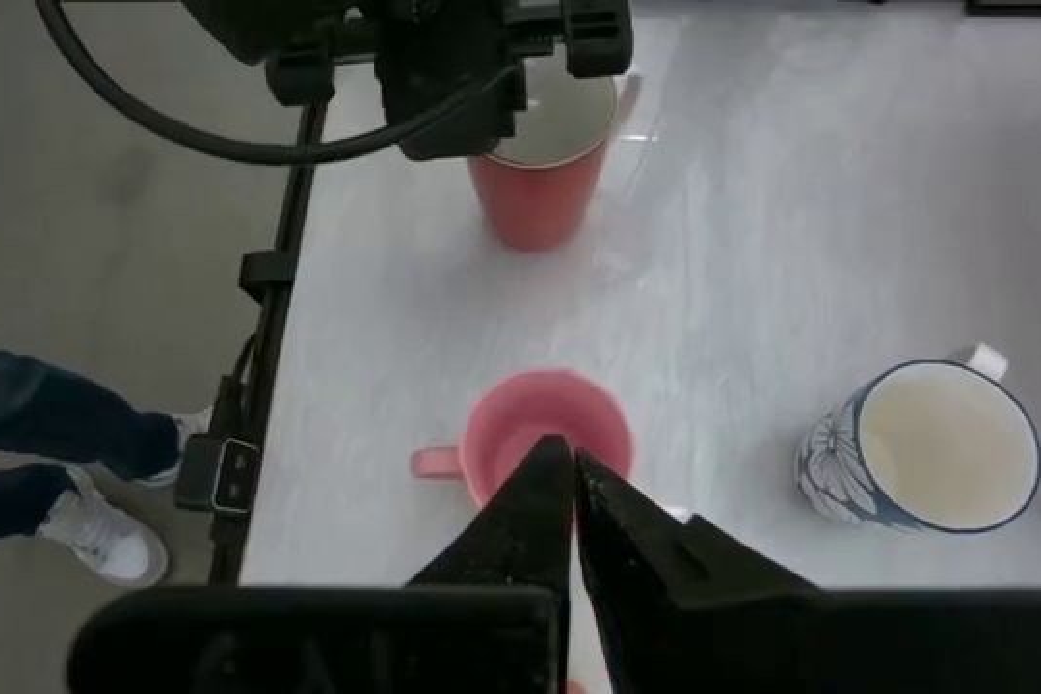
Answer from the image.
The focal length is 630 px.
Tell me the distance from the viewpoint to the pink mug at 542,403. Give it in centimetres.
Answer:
35.9 cm
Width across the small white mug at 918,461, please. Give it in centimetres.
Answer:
7.8 cm
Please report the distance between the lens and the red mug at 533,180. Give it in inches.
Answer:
14.0 in
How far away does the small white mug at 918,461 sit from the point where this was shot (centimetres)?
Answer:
29.9 cm
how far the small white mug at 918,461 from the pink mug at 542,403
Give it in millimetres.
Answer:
189 mm
